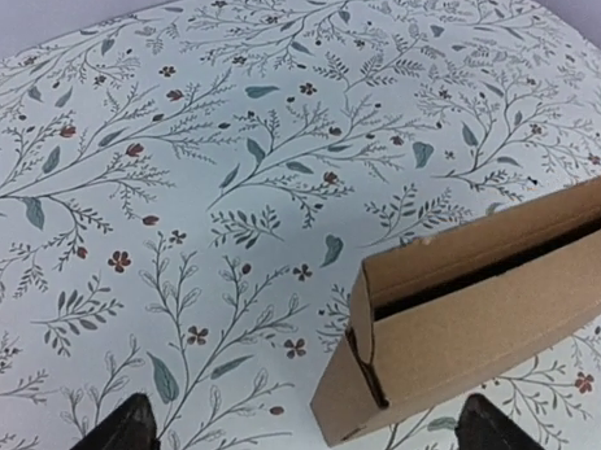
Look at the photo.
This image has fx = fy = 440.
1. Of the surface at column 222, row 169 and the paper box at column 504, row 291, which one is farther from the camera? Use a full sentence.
Of the paper box at column 504, row 291 and the surface at column 222, row 169, the one farther from the camera is the surface at column 222, row 169.
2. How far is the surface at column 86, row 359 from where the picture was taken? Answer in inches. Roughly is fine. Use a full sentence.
The estimated depth of the surface at column 86, row 359 from the camera is 10 in.
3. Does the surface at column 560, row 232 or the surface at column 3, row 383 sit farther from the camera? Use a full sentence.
In terms of distance to the camera, between the surface at column 560, row 232 and the surface at column 3, row 383 the larger belongs to the surface at column 3, row 383.
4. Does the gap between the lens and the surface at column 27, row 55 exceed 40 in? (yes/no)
No
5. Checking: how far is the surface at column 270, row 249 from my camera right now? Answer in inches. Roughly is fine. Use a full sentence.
The depth of the surface at column 270, row 249 is 12 in.
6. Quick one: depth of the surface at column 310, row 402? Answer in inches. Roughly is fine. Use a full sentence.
Looking through the camera, the surface at column 310, row 402 is about 10 in away.
